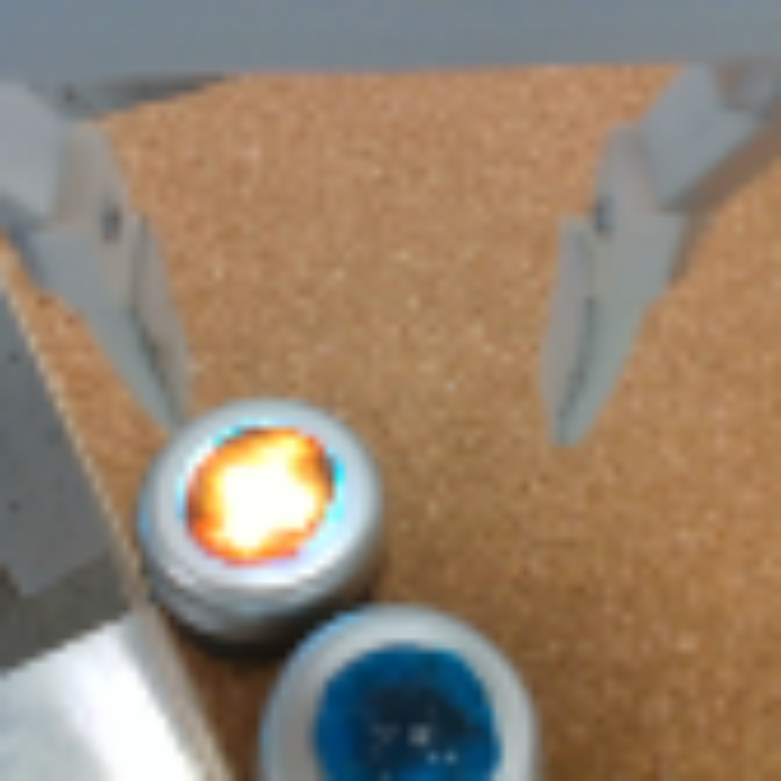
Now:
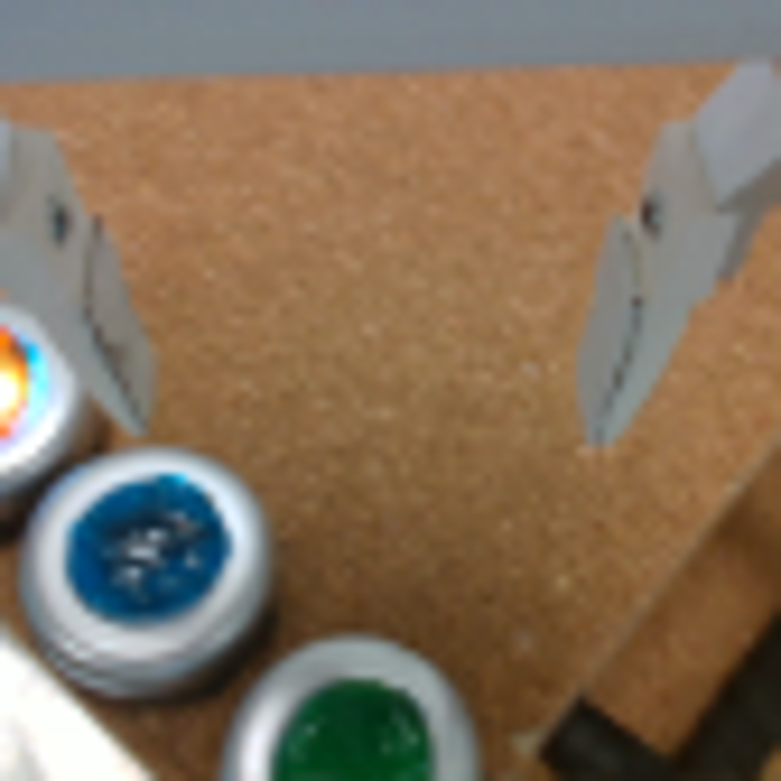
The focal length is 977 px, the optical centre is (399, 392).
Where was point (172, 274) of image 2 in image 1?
[484, 422]
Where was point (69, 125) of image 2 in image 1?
[419, 252]
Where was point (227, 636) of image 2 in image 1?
out of view
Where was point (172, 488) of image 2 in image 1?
[447, 666]
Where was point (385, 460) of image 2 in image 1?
[678, 700]
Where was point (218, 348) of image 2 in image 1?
[514, 514]
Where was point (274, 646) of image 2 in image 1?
out of view
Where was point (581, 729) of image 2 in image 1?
out of view
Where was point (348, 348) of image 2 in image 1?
[658, 555]
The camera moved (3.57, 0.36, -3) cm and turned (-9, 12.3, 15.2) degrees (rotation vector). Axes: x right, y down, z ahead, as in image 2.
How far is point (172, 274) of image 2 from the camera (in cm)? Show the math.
In image 1: (484, 422)
Lens distortion: small
Without the rotation = (484, 422) rotated by (9, -12.3, -15.2) degrees = (260, 273)
Shift in x = 260 − 172 = 88 px
Pixels from centre = 260 − 399 = -139 px
Depth = (focal length × move right − pixels from centre × move ahead) / shift = (977 × 3.57 − (-139) × (-3)) / 88 = (3487.89 − 417) / 88 = 3070.89 / 88 = 34.9 cm
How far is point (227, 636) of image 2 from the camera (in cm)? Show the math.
In image 1: out of view, so can't triangulate
Depth by eye ≈ 26.6 cm
